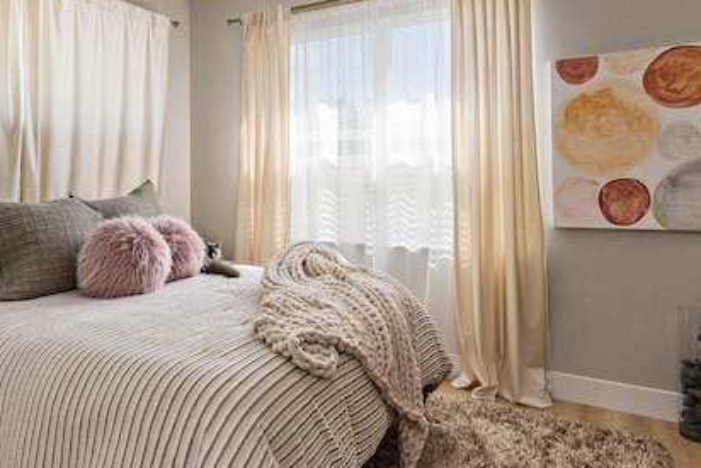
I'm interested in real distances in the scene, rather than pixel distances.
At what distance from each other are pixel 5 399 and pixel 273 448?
0.85 meters

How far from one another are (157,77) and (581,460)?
124 inches

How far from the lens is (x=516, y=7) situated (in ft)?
9.16

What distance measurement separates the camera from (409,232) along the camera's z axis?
3.22 meters

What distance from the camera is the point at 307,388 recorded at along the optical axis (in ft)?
4.69

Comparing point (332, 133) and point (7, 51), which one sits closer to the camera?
point (7, 51)

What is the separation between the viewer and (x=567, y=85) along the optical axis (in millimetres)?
2782

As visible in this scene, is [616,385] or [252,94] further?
[252,94]

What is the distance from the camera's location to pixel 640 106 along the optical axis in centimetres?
267

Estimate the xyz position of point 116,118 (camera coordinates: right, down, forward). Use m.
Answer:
(-1.49, -0.73, 3.08)

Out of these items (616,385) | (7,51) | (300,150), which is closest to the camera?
(7,51)

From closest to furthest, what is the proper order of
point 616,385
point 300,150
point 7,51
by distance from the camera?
point 7,51 → point 616,385 → point 300,150

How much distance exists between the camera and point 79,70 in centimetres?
282

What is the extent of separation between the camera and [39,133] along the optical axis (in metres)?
2.63

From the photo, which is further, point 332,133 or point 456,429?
point 332,133

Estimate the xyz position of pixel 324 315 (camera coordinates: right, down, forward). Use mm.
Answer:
(-95, 262, 1730)

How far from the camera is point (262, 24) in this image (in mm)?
3434

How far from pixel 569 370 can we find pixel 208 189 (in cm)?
258

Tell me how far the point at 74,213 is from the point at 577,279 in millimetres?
2531

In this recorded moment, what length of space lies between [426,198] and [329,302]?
1492mm

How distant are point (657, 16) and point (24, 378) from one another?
3.06 metres

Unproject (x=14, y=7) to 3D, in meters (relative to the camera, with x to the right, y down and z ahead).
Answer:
(-1.77, -1.19, 2.42)

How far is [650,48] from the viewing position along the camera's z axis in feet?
8.63
